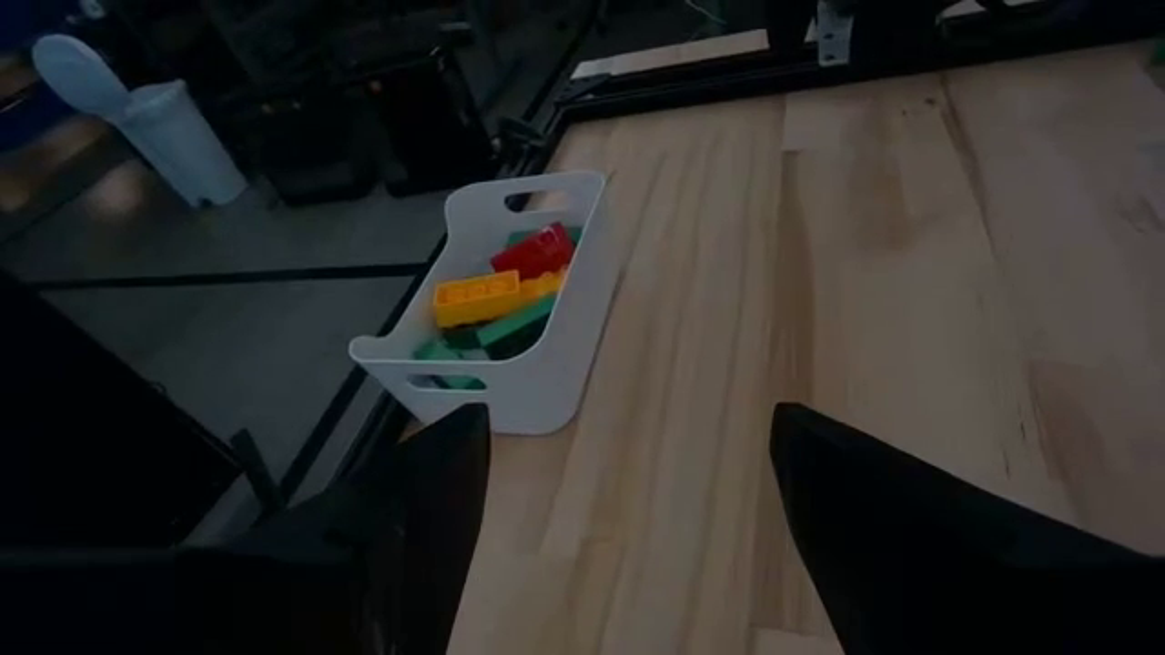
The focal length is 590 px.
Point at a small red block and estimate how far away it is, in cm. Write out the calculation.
Pixel: (539, 253)
Edges: (507, 270), (569, 239)
Size in the image = sqrt((569 - 507)^2 + (270 - 239)^2) = 69 px
Real size: about 5.5 cm
Depth = focal length * real size / size in the image = 590 * 5.5 / 69 = 47.0 cm
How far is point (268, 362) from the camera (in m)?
2.079
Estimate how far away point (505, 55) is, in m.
3.630
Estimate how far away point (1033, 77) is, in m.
0.518
